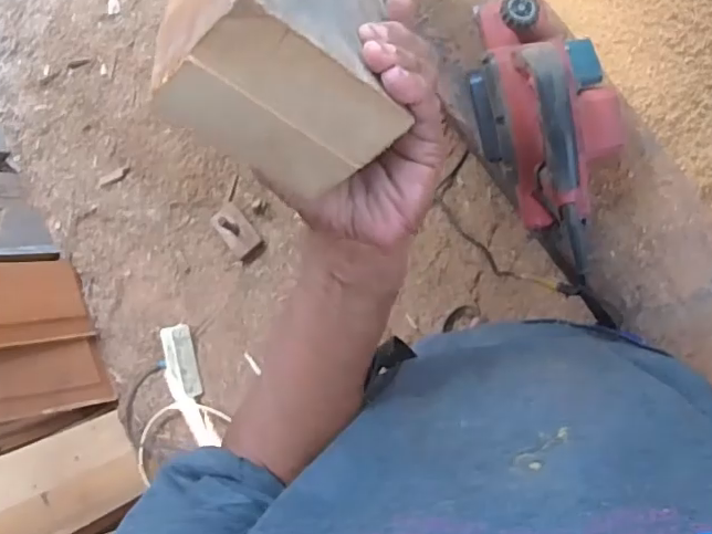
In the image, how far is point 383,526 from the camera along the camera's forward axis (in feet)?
0.99

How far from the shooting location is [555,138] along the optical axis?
62.5 centimetres

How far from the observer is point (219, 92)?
0.31 metres

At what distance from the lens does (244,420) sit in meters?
0.44

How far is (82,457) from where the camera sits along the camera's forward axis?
1.32 m

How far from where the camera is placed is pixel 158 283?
1499mm

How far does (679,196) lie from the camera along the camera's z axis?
2.435 feet

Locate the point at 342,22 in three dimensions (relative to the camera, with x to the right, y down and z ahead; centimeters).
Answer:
(-0.7, -12.2, 32.7)

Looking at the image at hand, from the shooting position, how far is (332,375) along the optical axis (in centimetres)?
42.1

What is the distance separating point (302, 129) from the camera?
326 millimetres
